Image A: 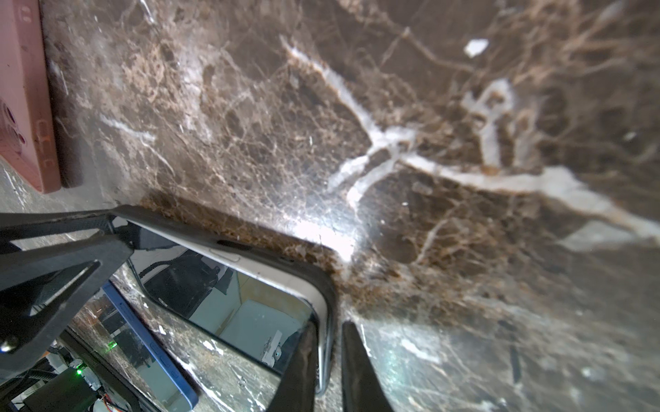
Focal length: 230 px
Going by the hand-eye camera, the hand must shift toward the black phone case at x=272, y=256 up.
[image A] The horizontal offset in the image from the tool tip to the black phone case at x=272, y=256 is 2.5cm left.
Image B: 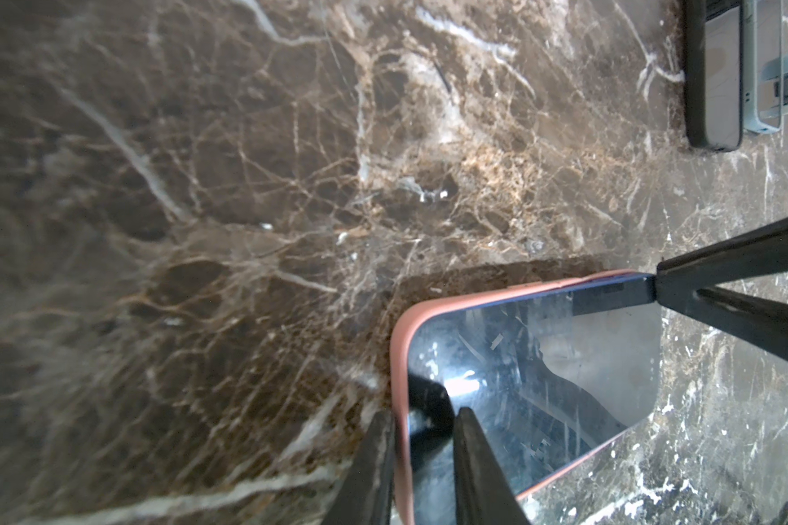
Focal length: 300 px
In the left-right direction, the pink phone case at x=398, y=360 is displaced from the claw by 0.6cm left.
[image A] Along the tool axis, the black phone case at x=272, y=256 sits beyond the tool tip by 2.2cm.
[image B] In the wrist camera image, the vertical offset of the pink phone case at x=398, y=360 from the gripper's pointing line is 2.2cm up.
